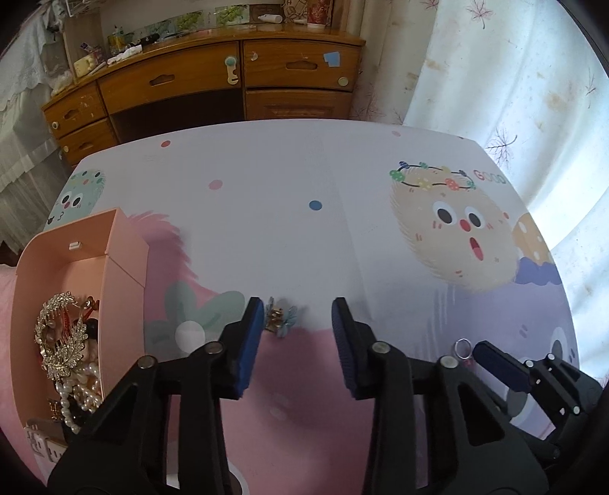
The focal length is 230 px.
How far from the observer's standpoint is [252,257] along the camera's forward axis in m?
0.166

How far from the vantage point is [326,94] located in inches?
25.57

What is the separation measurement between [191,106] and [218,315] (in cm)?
76.6

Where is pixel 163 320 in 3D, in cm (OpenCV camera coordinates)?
(-9.2, 5.6, 13.5)

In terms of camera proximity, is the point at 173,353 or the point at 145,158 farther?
the point at 145,158

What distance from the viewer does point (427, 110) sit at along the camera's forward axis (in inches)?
13.99

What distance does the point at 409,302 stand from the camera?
153 mm

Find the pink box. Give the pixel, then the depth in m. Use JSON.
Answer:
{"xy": [126, 243], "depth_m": 0.127}

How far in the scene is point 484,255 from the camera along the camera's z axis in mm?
179

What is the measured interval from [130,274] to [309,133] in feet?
0.778

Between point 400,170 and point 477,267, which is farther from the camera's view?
point 400,170

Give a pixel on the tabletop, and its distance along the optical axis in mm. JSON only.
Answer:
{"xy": [266, 182], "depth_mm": 208}

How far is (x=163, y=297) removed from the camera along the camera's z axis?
14.3 centimetres

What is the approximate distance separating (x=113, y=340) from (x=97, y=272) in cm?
9.1

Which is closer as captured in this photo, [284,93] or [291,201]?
[291,201]

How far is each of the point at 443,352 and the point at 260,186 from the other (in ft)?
0.672

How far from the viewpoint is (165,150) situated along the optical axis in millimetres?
236

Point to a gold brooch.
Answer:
(61, 335)

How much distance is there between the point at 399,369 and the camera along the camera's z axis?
0.203ft

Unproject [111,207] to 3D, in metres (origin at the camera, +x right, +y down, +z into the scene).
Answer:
(-0.193, -0.032, 0.185)
